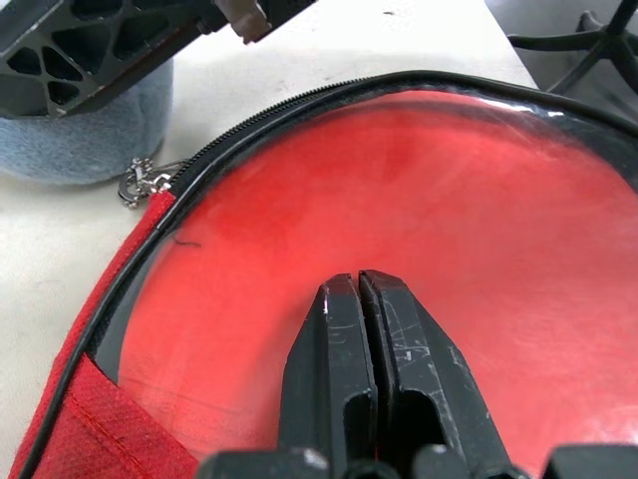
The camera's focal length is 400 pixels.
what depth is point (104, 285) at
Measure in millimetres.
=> ~102 millimetres
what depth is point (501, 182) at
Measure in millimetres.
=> ~123 millimetres
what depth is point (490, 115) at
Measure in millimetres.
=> ~135 millimetres
